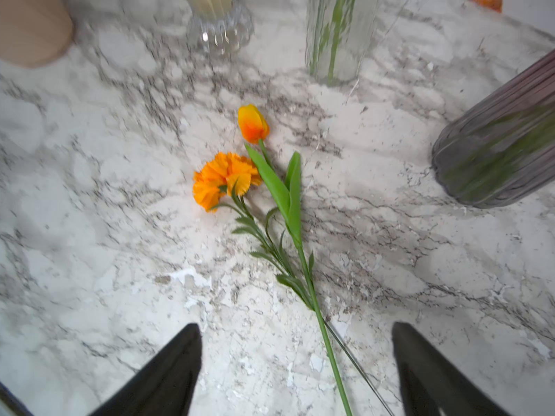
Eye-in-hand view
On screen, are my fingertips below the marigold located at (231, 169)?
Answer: yes
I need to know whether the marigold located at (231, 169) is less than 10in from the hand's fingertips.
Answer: yes
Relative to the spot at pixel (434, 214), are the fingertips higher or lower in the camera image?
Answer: lower
